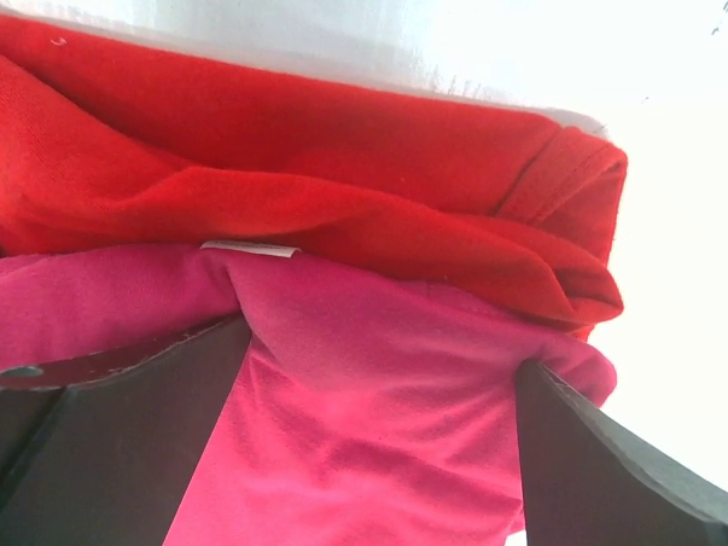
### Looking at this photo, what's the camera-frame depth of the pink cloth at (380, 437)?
approximately 5.7 in

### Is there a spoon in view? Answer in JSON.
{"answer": "no"}

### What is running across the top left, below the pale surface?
It's a folded piece of red fabric.

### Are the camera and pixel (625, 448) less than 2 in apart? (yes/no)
no

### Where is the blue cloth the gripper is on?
The cloth between the gripper's jaws is pink, not blue, and it's at the bottom centre.

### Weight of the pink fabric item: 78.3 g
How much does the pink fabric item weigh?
78.3 g

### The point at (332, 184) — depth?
approximately 4.6 in

